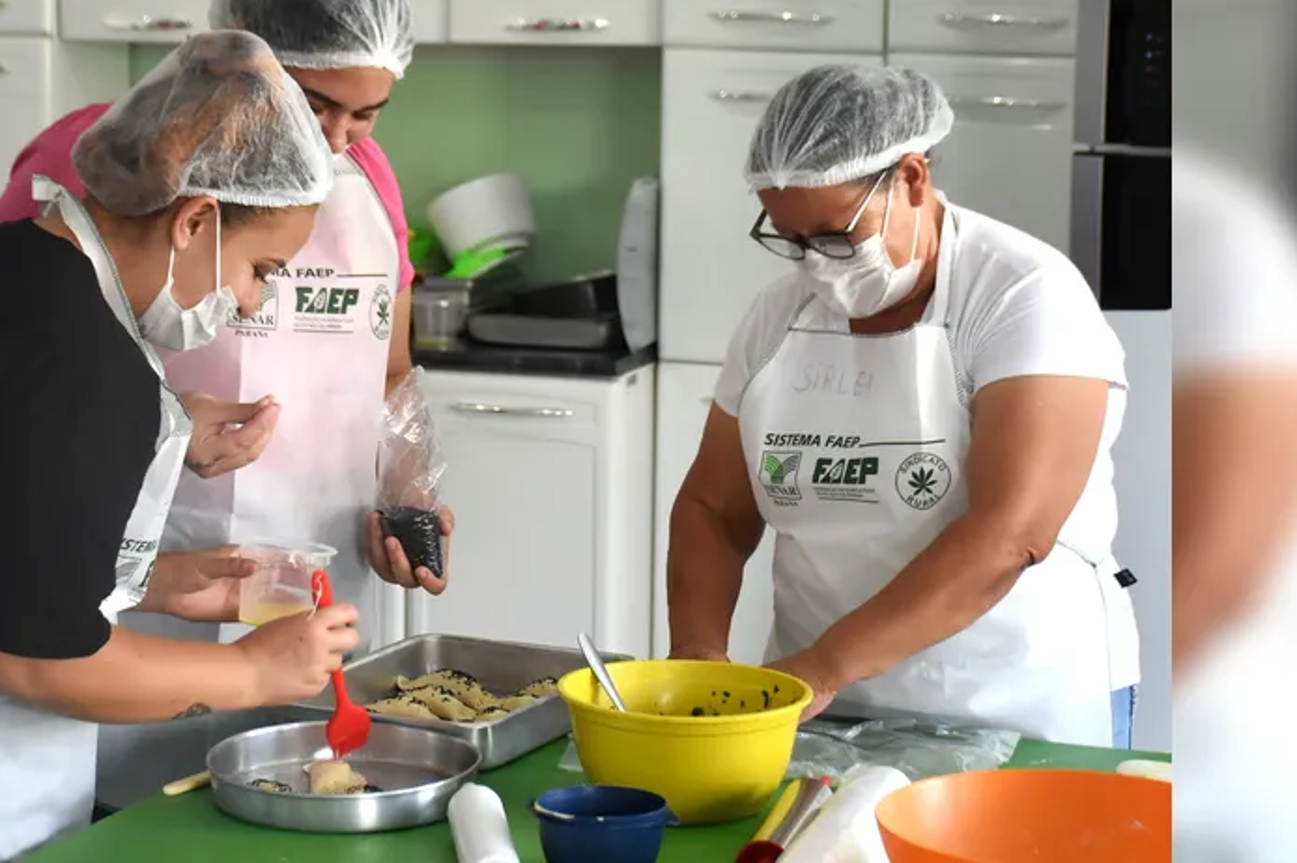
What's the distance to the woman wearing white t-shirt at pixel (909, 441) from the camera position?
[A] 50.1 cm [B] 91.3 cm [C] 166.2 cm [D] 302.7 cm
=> [D]
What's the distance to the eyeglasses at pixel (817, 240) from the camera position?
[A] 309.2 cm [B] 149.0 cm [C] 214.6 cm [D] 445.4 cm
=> [A]
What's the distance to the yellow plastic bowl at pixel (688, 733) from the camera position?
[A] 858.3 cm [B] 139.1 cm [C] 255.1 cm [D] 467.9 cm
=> [C]
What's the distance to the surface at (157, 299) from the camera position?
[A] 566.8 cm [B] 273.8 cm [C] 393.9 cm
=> [B]
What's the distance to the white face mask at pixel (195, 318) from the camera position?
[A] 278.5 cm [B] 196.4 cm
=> [A]
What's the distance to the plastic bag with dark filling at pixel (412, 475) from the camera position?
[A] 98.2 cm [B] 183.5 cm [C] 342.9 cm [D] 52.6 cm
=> [C]
